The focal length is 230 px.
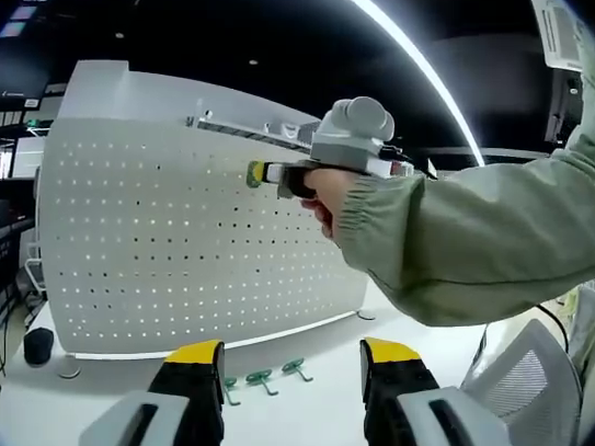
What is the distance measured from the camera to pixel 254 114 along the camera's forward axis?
2.927 m

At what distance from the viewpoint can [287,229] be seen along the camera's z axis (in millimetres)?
423

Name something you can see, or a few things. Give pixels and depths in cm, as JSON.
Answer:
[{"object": "white pegboard", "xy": [176, 251], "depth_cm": 30.6}]

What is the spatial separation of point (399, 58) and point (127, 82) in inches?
125.89

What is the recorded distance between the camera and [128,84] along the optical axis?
1.849 metres

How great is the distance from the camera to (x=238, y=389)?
0.269 m

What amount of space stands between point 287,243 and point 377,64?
2799 mm

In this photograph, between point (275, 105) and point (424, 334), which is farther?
point (275, 105)

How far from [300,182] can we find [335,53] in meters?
2.690

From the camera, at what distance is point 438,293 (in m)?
0.130

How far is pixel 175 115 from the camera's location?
2.296 meters

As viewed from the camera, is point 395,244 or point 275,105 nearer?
point 395,244

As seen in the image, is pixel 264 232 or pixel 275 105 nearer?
pixel 264 232

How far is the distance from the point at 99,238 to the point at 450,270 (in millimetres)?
385

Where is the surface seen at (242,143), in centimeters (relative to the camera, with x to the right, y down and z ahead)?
(-8.6, -12.8, 34.7)

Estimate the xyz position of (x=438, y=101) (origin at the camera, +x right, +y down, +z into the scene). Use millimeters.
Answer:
(2118, -1839, 2644)

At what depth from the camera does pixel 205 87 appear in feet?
8.052

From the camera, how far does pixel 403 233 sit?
0.454 feet
